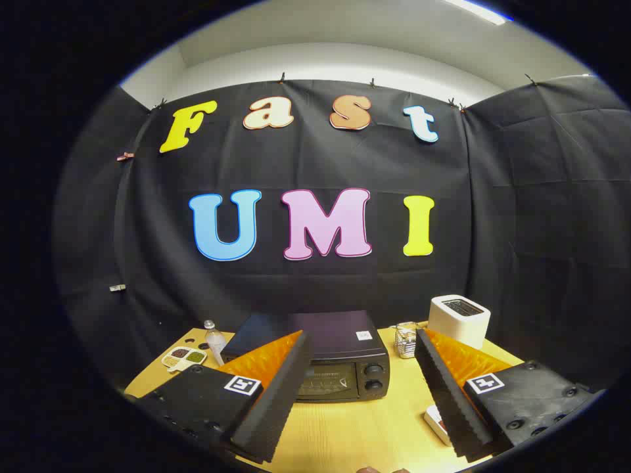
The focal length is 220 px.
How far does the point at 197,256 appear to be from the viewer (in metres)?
0.828

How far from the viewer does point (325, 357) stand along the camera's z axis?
0.323 meters

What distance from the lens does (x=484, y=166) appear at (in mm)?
820

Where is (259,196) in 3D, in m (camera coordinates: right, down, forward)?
(-0.234, -0.183, 0.847)

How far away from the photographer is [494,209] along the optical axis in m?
0.781

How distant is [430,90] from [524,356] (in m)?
1.843

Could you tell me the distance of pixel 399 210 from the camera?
2.880 ft

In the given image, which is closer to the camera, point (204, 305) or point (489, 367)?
point (489, 367)

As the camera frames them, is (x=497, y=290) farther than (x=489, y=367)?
Yes

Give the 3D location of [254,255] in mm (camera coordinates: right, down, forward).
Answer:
(-248, 86, 845)

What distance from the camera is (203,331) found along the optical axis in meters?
0.764

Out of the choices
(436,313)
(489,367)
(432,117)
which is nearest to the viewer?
(489,367)

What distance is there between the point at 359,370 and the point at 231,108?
4.110 ft

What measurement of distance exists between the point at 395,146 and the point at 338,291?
0.799 metres

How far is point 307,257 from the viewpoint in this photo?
0.855 meters

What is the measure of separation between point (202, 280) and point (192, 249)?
0.152m

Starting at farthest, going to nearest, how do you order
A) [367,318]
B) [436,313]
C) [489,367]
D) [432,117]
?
[432,117]
[436,313]
[367,318]
[489,367]

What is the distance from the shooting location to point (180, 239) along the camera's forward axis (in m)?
0.822

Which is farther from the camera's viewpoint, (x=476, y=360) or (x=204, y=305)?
(x=204, y=305)

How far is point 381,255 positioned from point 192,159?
999mm

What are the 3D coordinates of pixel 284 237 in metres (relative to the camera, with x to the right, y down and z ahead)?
(-0.125, 0.004, 0.851)

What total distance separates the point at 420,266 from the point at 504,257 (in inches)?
17.42

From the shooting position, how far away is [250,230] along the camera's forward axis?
0.845 m
